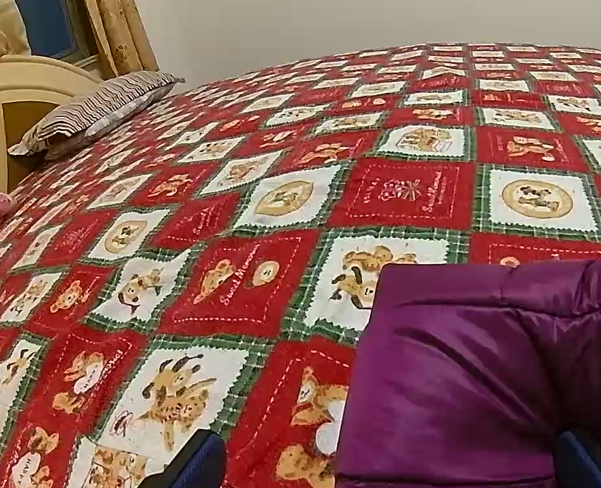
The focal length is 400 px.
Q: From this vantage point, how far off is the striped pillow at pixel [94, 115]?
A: About 1118 mm.
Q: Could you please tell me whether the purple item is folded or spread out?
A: The purple item appears to be folded into a compact bundle.
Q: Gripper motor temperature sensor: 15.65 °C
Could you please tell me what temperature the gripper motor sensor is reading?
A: 15.65 °C
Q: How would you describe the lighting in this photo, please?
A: Fairly even indoor lighting
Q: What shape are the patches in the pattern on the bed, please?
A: The patches are square, arranged like a checkerboard.
